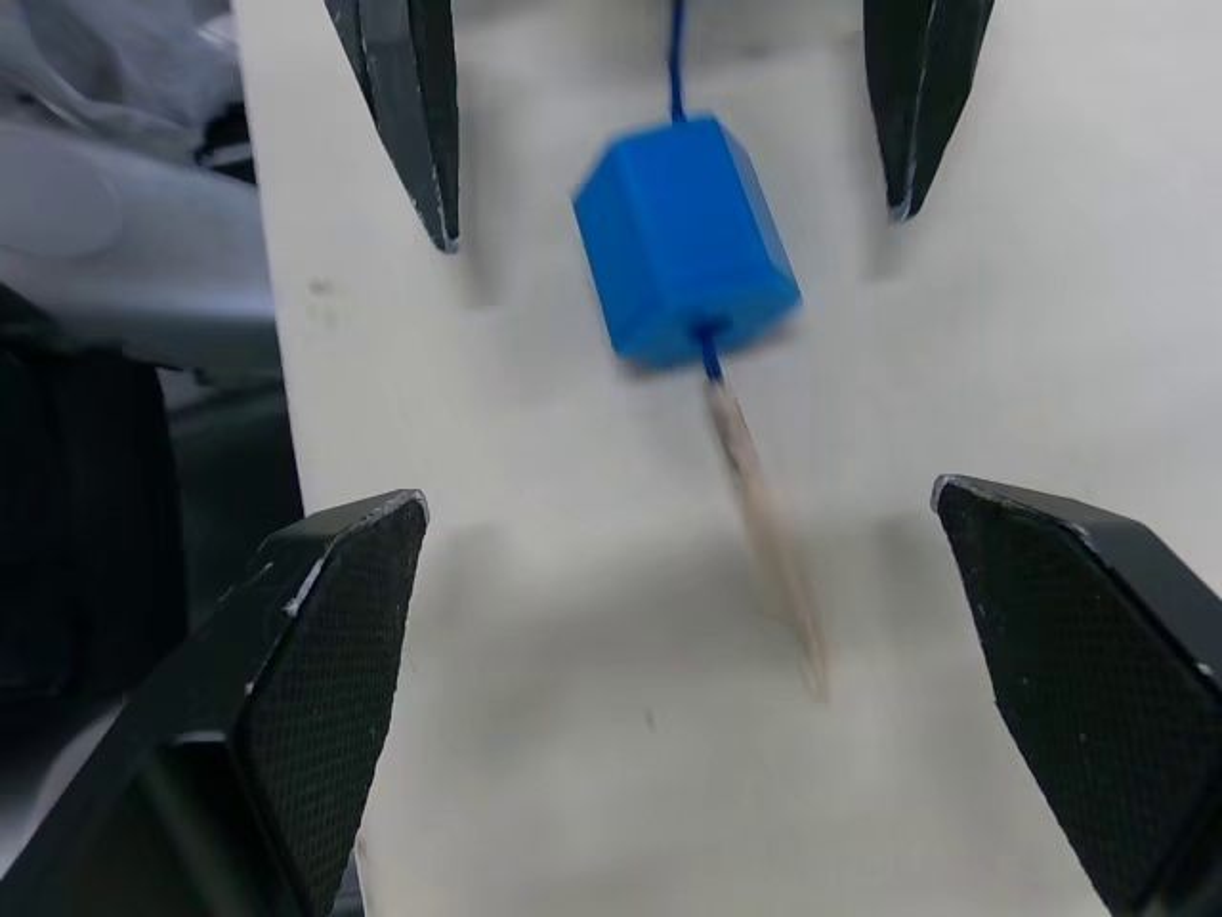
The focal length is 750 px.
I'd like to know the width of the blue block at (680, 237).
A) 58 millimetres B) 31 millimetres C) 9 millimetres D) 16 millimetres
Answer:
B) 31 millimetres
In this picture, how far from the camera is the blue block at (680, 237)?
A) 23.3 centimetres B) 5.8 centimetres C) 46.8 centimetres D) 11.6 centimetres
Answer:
D) 11.6 centimetres
